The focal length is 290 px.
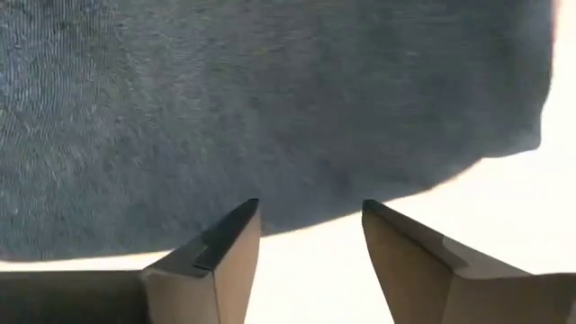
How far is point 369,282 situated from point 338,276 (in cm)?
1.9

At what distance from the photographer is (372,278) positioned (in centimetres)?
17.0

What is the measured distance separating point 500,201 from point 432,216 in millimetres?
46

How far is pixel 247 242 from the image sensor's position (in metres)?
0.081

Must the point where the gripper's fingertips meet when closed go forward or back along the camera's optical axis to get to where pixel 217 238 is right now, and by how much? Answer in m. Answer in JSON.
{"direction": "back", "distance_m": 0.037}

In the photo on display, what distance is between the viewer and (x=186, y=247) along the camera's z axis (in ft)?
0.220

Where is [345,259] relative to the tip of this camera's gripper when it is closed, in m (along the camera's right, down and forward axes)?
(0.022, 0.037, 0.057)

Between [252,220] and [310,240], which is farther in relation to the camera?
[310,240]

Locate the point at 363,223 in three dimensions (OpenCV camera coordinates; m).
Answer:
(0.027, 0.022, 0.106)

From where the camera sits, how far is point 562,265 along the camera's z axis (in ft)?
0.615

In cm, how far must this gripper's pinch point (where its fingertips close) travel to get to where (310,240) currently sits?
5.9

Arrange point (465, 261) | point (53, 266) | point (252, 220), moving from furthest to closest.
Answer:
point (53, 266), point (252, 220), point (465, 261)

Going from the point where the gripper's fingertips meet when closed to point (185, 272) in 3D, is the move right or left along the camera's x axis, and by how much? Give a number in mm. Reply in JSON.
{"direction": "left", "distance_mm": 30}

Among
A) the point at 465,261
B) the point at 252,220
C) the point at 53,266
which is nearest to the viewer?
the point at 465,261

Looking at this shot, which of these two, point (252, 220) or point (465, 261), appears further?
point (252, 220)

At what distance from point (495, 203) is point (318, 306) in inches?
4.85

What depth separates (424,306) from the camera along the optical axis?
6.8 cm

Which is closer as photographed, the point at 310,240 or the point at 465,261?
the point at 465,261

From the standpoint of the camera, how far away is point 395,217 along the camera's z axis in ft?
0.287

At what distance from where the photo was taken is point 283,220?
15.3 cm

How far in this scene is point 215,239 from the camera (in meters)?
0.071

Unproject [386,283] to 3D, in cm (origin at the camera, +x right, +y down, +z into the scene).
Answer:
(2.9, 3.6, 8.7)

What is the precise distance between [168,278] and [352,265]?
14.6 centimetres

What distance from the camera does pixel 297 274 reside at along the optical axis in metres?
0.163

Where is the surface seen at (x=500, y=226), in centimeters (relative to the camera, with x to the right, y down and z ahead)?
(13.3, 3.9, 18.1)

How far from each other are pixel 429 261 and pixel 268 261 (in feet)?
0.352

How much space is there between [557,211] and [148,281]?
239 millimetres
